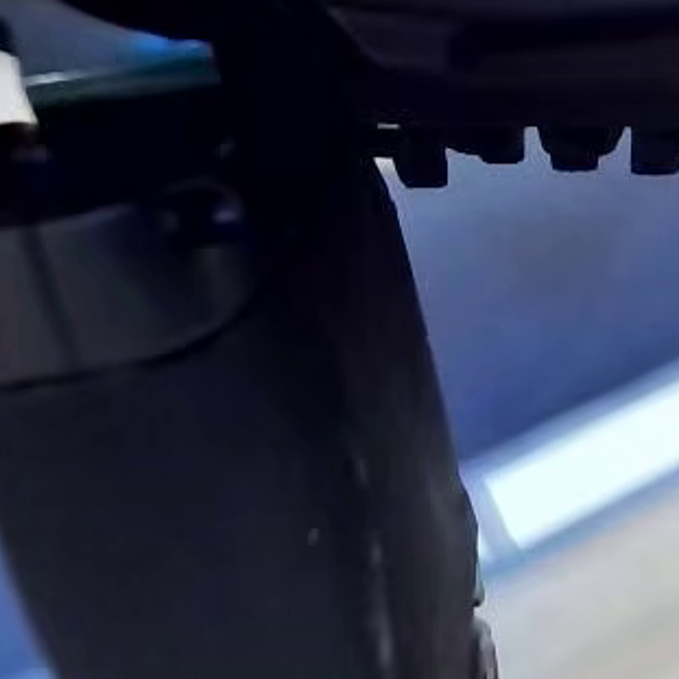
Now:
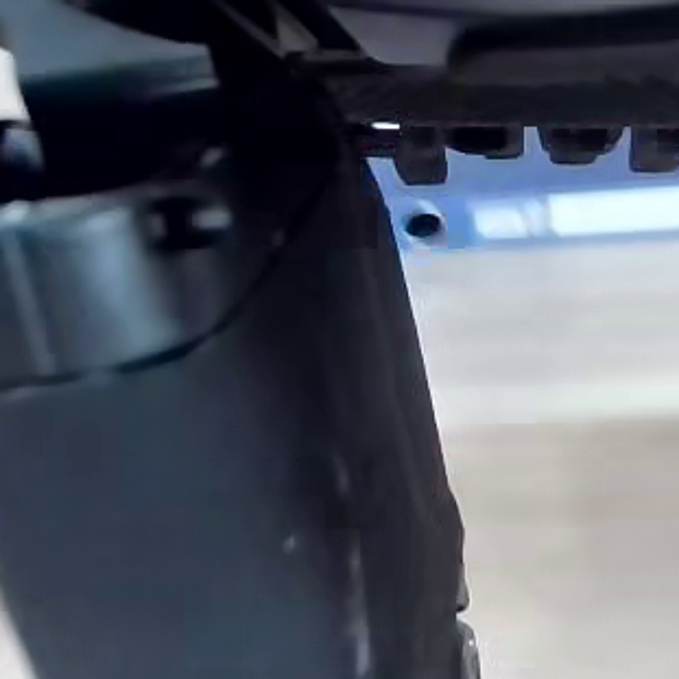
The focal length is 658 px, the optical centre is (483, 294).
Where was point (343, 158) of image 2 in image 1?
on the gripper
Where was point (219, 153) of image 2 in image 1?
on the gripper
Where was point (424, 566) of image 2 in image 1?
on the gripper
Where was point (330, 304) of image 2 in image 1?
on the gripper
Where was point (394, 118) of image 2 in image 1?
on the gripper
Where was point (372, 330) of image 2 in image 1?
on the gripper
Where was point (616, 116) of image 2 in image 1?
on the gripper
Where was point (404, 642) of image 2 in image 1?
on the gripper
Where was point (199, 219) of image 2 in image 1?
on the gripper
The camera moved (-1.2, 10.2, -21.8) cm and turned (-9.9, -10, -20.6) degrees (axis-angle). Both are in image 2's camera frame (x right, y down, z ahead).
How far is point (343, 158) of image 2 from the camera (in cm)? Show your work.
Match in image 1: it moves with the camera, so can't triangulate
Depth ≈ 6.5 cm
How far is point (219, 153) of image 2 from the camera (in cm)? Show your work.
Match in image 1: it moves with the camera, so can't triangulate
Depth ≈ 5.1 cm
